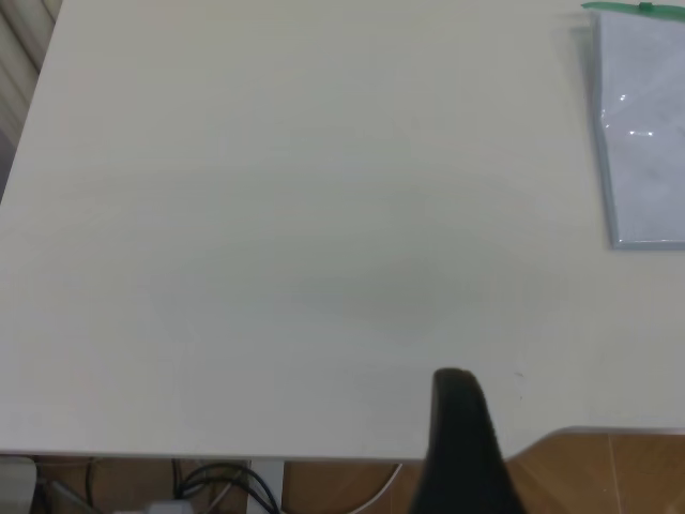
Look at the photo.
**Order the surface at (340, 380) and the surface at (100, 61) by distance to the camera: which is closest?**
surface at (340, 380)

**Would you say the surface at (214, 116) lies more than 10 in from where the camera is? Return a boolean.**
true

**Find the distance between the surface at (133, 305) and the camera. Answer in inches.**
19.9

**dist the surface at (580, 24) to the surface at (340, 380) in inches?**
15.8

